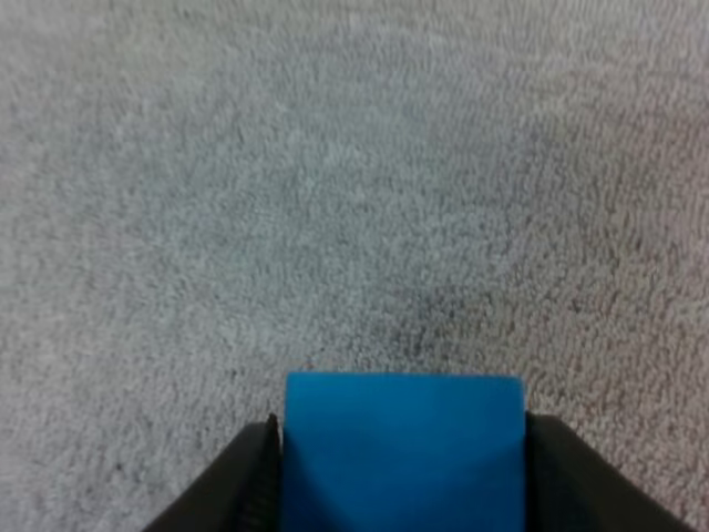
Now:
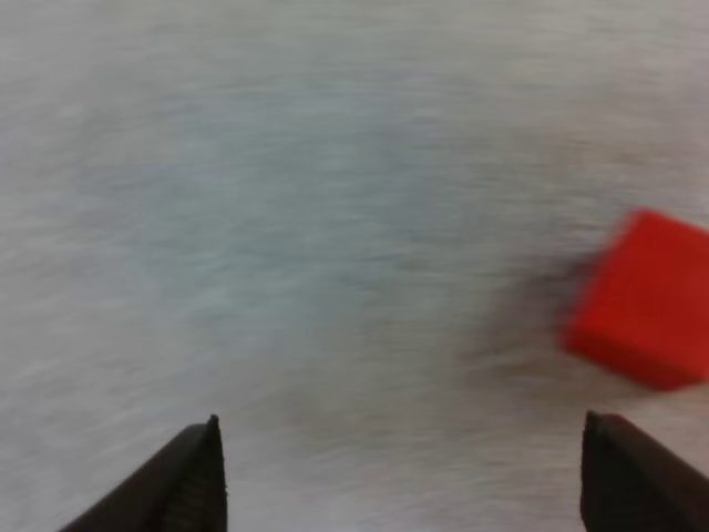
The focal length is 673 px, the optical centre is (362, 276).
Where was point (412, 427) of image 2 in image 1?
out of view
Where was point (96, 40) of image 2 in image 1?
out of view
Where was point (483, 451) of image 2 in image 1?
out of view
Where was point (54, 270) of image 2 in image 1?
[384, 41]
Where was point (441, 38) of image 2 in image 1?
out of view
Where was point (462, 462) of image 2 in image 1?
out of view
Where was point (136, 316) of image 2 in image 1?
[477, 104]
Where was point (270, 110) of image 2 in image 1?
out of view
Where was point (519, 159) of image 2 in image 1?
out of view
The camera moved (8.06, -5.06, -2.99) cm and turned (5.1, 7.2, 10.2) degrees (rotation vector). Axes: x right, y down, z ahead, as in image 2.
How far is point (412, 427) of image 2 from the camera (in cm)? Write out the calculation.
Match in image 1: out of view, so can't triangulate
Depth: about 22.0 cm
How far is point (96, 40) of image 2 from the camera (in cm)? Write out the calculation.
Match in image 1: out of view, so can't triangulate
Depth: about 27.4 cm
